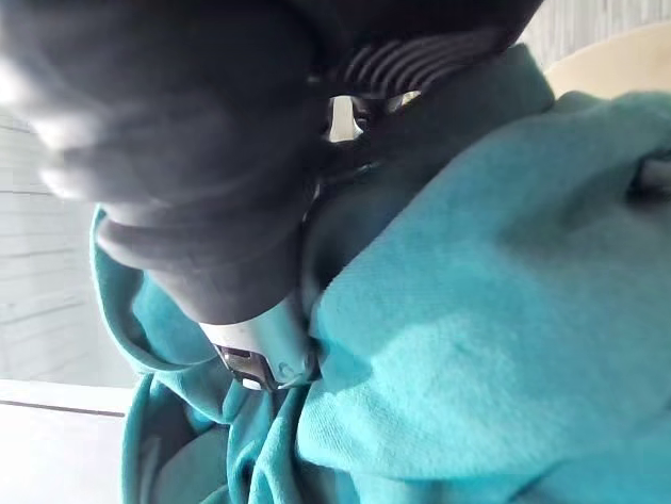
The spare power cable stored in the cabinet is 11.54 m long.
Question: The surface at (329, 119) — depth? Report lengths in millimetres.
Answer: About 74 mm from the camera.

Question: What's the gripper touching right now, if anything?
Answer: It's pressed against a teal piece of fabric.

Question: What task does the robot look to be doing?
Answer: Handling or folding fabric

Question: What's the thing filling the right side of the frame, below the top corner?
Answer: Bunched-up teal cloth

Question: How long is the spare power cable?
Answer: The spare power cable is 11.54 m long.

